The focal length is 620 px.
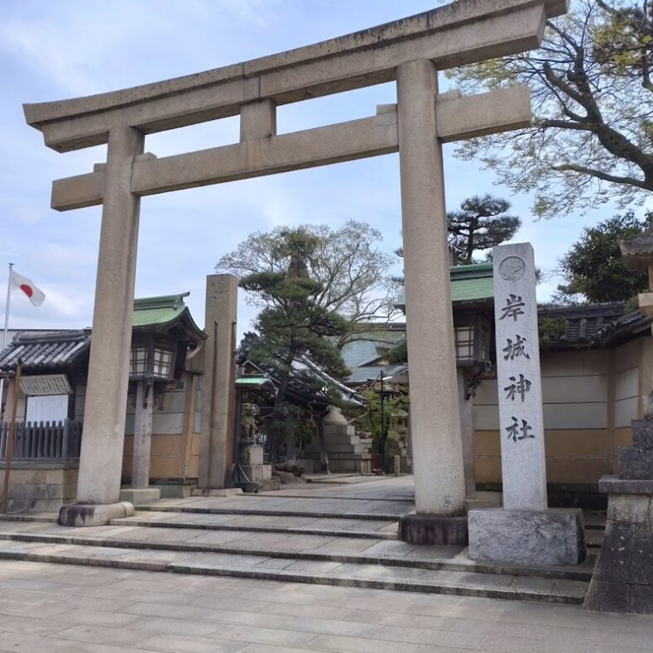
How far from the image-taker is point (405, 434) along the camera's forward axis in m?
29.4

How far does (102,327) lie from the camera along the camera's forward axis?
33.5 ft

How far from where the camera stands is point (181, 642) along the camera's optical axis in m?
4.74

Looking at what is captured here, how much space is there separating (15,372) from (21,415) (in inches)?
37.8

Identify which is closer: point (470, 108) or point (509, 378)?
point (509, 378)

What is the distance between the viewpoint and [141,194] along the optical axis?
10.6 meters

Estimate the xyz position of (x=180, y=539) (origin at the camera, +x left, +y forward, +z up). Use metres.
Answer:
(2.01, 8.49, -2.93)

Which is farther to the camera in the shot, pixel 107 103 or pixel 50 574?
pixel 107 103

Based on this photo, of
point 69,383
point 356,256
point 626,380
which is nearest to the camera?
point 626,380

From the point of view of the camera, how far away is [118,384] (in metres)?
10.1

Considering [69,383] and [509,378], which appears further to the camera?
[69,383]

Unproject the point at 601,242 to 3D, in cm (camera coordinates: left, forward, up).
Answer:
(-748, 1683, 230)

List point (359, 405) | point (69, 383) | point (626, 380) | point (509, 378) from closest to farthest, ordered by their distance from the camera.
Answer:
point (509, 378), point (626, 380), point (69, 383), point (359, 405)

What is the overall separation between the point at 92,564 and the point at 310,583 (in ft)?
9.81

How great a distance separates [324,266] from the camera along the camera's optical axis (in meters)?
32.4

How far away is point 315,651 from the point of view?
4509 mm

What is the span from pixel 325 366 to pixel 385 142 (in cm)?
1262

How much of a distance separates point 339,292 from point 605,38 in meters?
21.5

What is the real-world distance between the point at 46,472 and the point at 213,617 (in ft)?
22.6

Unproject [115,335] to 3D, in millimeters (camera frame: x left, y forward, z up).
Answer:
(3490, 10204, -151)

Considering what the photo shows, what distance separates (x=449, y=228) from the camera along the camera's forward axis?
27352mm

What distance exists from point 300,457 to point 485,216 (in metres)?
13.3

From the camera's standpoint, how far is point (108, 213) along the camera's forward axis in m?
10.6
